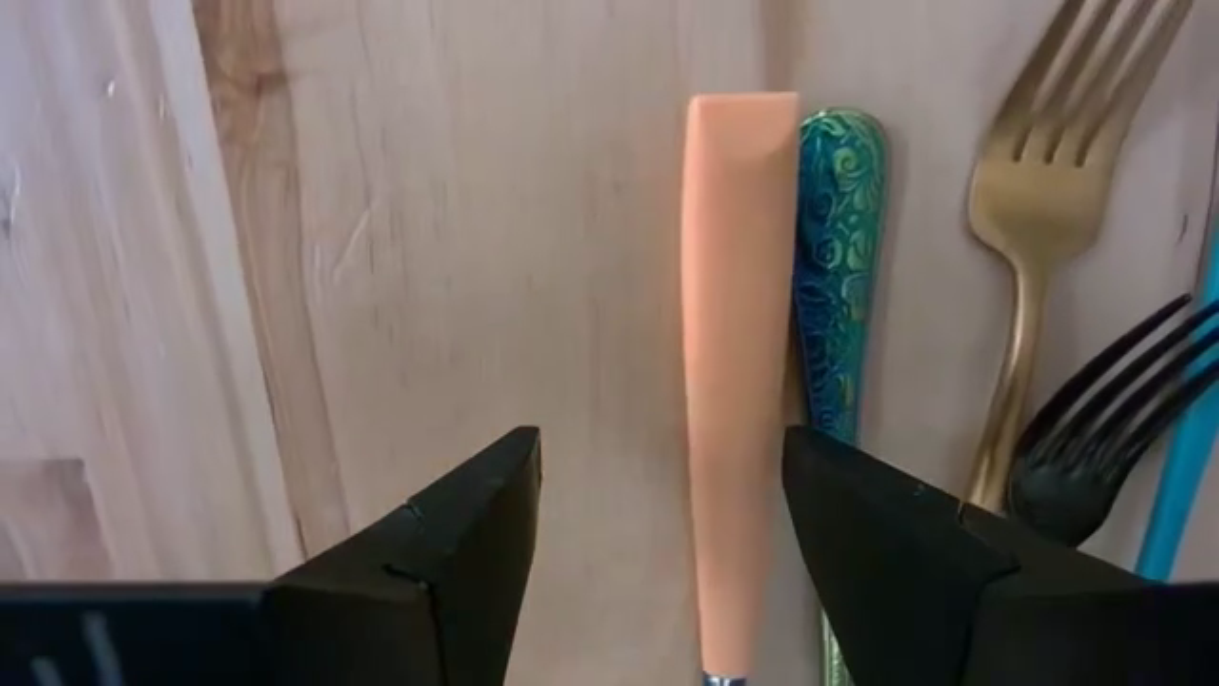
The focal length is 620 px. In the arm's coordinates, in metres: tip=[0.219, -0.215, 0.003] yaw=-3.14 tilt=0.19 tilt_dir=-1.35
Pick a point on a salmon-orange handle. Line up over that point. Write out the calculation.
Salmon-orange handle: pixel (739, 363)
Going straight down, the gripper lands at: (666, 425)
Gap right in the image: about 0.013 m
Gap up in the image: about 0.016 m
Image right, in the arm's axes = (cos(yaw), sin(yaw)) = (cos(-3.14), sin(-3.14)) = (-1.000, -0.002)
Image up, in the arm's axes = (-sin(yaw), cos(yaw)) = (0.002, -1.000)
Move = gap right * image right + gap up * image up = 0.013 * (-1.000, -0.002) + 0.016 * (0.002, -1.000) = (-0.013, -0.016) m
New position = tip + move = (0.219, -0.215) + (-0.013, -0.016) = (0.206, -0.231) m
Distance to move = sqrt((-0.013)^2 + (-0.016)^2) = 0.021 m
Lined up already (within 0.02 m)? 0.021 >= 0.02, so no
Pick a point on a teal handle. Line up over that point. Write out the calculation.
Teal handle: pixel (835, 267)
Going straight down, the gripper lands at: (666, 425)
Gap right in the image: about 0.030 m
Gap up in the image: about 0.033 m
Image right, in the arm's axes = (cos(yaw), sin(yaw)) = (cos(-3.14), sin(-3.14)) = (-1.000, -0.002)
Image up, in the arm's axes = (-sin(yaw), cos(yaw)) = (0.002, -1.000)
Move = gap right * image right + gap up * image up = 0.030 * (-1.000, -0.002) + 0.033 * (0.002, -1.000) = (-0.030, -0.033) m
New position = tip + move = (0.219, -0.215) + (-0.030, -0.033) = (0.189, -0.248) m
Distance to move = sqrt((-0.030)^2 + (-0.033)^2) = 0.045 m
Lined up already (within 0.02 m)? 0.045 >= 0.02, so no
